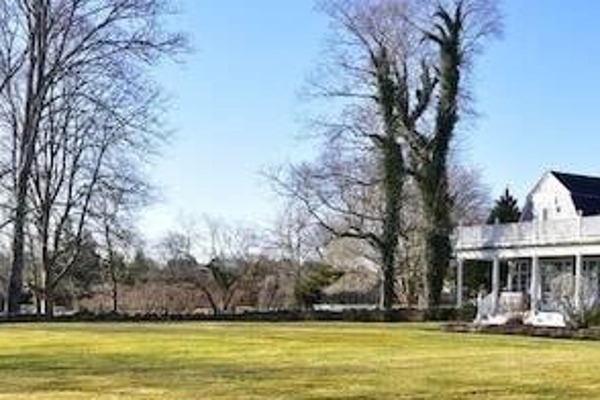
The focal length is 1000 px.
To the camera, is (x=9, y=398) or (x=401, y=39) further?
(x=401, y=39)

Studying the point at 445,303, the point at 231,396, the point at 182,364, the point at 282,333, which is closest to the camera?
the point at 231,396

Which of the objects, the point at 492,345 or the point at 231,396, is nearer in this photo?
the point at 231,396

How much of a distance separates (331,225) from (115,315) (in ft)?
52.8

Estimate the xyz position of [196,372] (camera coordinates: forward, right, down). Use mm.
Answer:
(14594, -1467, 2485)

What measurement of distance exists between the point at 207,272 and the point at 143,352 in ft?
134

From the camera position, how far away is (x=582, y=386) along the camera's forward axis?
12.3 meters

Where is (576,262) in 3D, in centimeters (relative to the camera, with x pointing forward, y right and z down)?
(3773, 1062, 239)

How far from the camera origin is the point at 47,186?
44.9 metres

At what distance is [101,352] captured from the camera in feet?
61.5

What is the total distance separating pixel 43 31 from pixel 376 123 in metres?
16.1

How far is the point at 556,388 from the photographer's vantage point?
39.9ft

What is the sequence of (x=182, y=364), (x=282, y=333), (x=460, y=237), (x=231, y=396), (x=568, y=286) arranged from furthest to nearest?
(x=460, y=237)
(x=568, y=286)
(x=282, y=333)
(x=182, y=364)
(x=231, y=396)

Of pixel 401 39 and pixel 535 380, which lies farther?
pixel 401 39

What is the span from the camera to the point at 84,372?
15.0 meters

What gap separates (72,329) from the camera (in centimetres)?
2661

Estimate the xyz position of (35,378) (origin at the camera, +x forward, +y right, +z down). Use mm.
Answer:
(14181, -3604, 2463)

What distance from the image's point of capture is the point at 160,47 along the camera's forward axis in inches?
1508

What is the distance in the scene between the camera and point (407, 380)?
43.1 feet

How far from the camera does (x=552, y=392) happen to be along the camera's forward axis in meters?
11.8

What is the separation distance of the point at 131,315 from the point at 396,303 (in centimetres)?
1770

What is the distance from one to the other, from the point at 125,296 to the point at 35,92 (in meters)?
18.9

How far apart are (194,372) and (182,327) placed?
1377cm
